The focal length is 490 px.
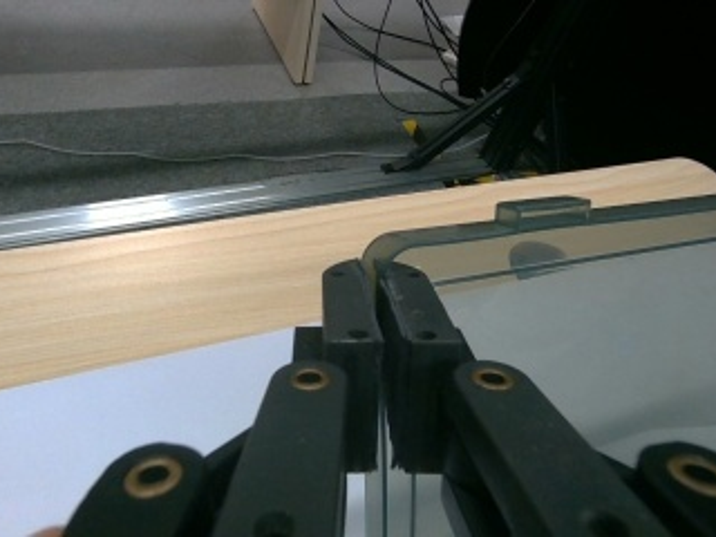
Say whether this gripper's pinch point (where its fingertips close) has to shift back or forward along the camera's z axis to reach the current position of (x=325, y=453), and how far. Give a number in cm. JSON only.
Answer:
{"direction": "back", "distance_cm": 5.7}

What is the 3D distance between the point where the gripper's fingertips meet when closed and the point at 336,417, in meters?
0.052

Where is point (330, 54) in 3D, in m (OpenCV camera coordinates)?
(-0.105, -0.786, 1.778)

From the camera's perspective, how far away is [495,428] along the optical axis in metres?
0.062

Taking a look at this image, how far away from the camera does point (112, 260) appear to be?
0.274m

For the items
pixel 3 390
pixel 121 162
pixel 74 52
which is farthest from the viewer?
pixel 74 52

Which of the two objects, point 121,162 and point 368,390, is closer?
point 368,390

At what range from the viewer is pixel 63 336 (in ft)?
0.789

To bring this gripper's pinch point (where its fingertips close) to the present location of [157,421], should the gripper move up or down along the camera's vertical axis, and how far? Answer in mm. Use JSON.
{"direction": "down", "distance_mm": 58}

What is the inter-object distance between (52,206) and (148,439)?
3.652ft

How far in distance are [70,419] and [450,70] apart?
1.912 m

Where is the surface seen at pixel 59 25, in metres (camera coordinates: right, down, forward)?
(-0.995, -0.810, 1.551)

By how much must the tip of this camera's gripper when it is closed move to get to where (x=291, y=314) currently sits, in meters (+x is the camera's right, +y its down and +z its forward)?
(-0.041, 0.019, 0.164)

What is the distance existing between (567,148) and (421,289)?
1346mm

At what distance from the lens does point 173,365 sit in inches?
8.70

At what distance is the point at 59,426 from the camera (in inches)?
7.64

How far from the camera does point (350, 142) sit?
1479 millimetres

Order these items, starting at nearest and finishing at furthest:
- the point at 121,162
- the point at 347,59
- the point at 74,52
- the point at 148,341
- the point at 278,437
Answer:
the point at 278,437 < the point at 148,341 < the point at 121,162 < the point at 74,52 < the point at 347,59

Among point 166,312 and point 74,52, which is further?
point 74,52

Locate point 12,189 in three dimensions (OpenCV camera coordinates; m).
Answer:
(-0.818, -0.188, 1.097)

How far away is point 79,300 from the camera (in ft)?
0.834

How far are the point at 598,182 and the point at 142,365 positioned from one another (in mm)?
383

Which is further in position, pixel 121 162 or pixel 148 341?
pixel 121 162

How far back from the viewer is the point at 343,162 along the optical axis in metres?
1.417

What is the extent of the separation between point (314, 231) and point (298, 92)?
1.391 metres

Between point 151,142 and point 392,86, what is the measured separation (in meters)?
0.865

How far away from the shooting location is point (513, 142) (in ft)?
4.520
